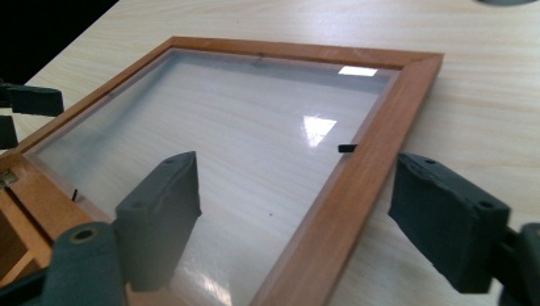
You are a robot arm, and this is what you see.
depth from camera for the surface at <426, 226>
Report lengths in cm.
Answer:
8.1 cm
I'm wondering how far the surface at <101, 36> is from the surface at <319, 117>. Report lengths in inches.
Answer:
15.9 in
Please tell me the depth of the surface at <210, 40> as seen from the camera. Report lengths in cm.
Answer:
29.1 cm
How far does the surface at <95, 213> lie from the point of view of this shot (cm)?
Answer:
20.7 cm
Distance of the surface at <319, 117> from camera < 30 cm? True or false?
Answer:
true
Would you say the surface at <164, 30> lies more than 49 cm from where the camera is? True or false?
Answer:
false
